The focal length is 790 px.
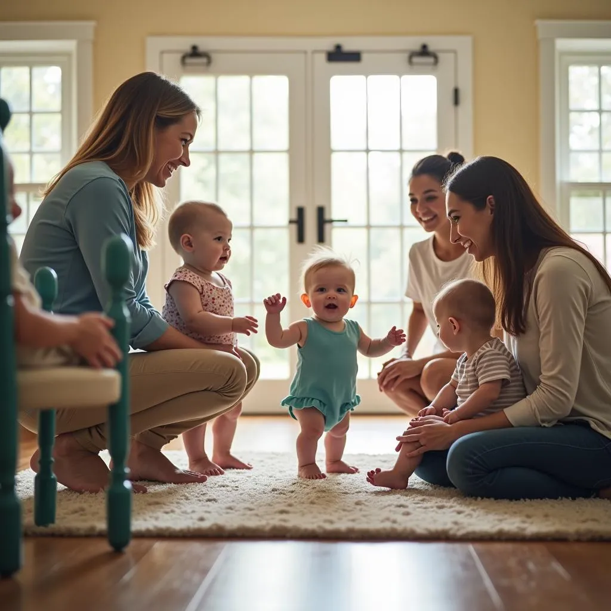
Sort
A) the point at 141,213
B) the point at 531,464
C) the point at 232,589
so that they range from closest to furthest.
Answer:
1. the point at 232,589
2. the point at 531,464
3. the point at 141,213

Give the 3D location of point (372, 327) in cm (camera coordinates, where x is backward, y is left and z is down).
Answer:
(-476, -40, 13)

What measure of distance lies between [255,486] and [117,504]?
742 millimetres

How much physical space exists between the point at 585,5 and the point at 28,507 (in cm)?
417

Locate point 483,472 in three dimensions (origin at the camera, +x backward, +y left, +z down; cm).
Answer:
(-199, -44, 42)

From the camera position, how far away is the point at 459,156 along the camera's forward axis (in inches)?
121

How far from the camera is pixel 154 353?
2186mm

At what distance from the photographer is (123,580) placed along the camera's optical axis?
4.46ft

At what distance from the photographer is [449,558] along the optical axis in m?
1.51

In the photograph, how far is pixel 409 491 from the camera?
2.13m

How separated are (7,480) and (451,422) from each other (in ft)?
3.95

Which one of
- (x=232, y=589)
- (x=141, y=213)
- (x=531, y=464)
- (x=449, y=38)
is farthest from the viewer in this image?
(x=449, y=38)

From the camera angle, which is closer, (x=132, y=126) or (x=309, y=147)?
(x=132, y=126)

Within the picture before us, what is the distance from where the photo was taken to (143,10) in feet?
15.2

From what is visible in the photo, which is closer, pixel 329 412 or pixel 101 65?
pixel 329 412

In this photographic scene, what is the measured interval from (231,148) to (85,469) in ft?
9.62

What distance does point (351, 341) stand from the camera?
253 cm

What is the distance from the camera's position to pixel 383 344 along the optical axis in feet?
8.53

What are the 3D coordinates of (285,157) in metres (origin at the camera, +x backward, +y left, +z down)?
(-4.71, 0.12, -0.88)

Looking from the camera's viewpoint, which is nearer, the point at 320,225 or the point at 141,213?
the point at 141,213

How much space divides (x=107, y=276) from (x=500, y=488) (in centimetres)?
113

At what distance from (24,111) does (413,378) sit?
3.17 metres

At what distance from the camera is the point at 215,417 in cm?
254
